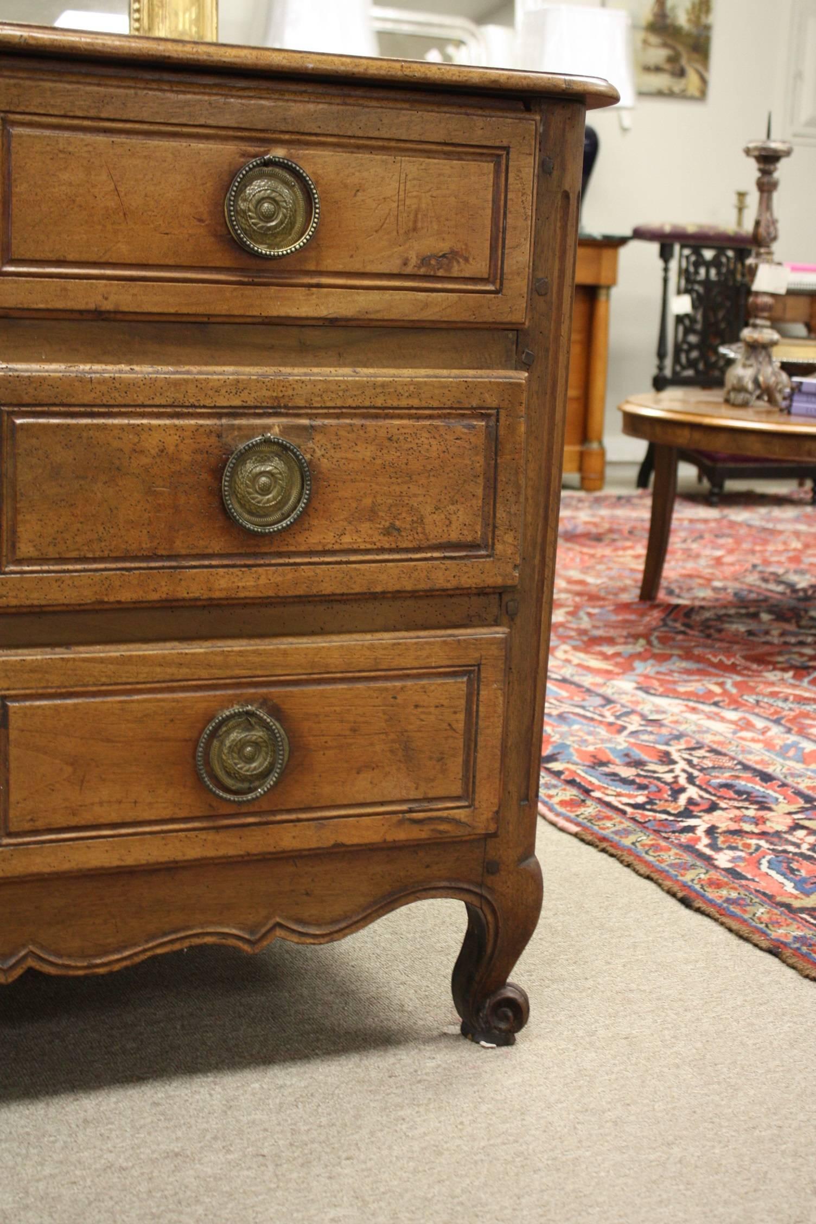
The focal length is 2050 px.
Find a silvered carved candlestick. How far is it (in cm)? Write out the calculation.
Pixel: (760, 304)
Opposite edges: (755, 402), (770, 140)
Span in the image = sqrt((770 - 755)^2 + (402 - 140)^2) = 262 px
Real span ≈ 57.5 cm
Distance from the camera = focal length * real span / span in the image = 2050 * 57.5 / 262 = 449.9 cm
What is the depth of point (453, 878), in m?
2.928
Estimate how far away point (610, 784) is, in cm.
358.1
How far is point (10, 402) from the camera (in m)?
2.751
